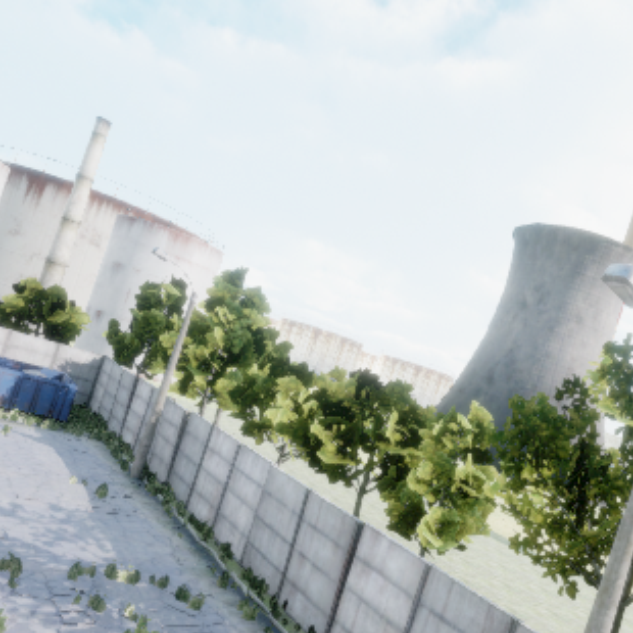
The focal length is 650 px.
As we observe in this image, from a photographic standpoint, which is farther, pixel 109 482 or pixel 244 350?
pixel 244 350

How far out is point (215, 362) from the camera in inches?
1388

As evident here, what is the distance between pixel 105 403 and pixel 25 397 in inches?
239

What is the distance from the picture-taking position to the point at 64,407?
3749cm

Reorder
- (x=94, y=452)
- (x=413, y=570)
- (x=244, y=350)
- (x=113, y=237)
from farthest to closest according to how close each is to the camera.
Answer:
(x=113, y=237) → (x=244, y=350) → (x=94, y=452) → (x=413, y=570)

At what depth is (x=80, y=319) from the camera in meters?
47.2

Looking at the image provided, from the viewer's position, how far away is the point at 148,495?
28.2 metres

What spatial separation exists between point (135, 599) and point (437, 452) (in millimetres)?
11039

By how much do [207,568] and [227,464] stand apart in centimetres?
503

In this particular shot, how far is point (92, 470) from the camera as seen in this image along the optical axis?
2952 centimetres

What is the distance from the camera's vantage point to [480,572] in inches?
1261

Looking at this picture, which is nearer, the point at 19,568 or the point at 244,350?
the point at 19,568

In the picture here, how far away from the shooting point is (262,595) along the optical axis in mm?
19838

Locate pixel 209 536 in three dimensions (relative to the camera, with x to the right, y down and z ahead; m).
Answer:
(-4.00, 8.49, 24.66)

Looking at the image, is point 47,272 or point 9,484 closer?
point 9,484

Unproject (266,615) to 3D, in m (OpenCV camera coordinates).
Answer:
(-1.44, 8.96, 18.87)

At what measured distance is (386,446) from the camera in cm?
2613

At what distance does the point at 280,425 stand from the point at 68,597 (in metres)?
12.8

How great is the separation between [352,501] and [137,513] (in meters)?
18.6

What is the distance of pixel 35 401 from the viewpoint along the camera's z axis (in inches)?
1447

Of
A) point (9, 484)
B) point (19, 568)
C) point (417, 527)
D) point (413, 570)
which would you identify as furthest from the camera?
point (9, 484)

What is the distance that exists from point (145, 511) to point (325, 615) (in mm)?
10500

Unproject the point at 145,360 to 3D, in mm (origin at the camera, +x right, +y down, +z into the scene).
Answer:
(-11456, 3298, 45707)
